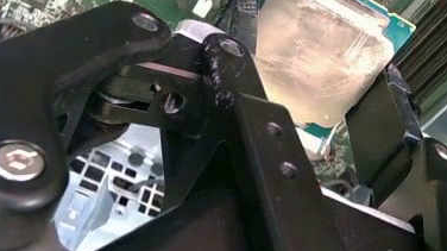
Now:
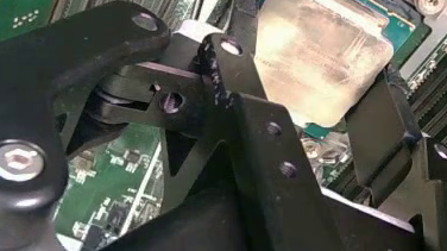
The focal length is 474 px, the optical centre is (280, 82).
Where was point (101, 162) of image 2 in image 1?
hidden
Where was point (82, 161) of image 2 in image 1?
hidden
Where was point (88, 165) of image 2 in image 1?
hidden
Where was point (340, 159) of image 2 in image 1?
hidden
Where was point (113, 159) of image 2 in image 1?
hidden
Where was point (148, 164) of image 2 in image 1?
hidden
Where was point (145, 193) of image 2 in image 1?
hidden
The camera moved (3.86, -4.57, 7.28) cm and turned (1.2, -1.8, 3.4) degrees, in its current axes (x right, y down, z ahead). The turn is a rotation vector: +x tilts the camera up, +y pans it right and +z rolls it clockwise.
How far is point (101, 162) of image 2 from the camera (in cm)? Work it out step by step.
Same point in image 1: hidden, so can't triangulate
Depth by eye ≈ 19.1 cm
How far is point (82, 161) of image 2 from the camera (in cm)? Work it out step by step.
Same point in image 1: hidden, so can't triangulate
Depth by eye ≈ 19.0 cm
